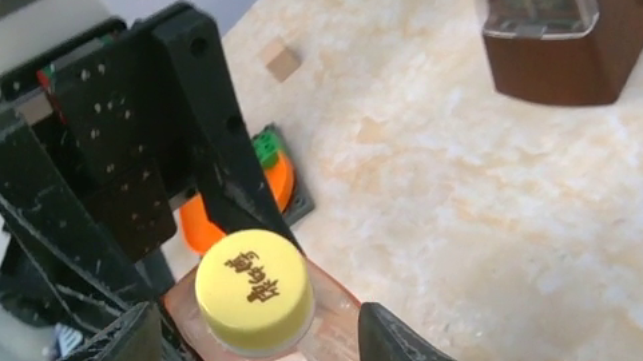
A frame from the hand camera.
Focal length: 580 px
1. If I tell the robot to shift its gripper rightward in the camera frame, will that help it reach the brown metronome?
yes
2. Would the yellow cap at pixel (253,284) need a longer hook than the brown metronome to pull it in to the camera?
no
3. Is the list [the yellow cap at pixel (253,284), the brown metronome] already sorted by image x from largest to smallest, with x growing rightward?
no
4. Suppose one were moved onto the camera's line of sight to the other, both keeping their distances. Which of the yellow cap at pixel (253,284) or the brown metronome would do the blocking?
the yellow cap
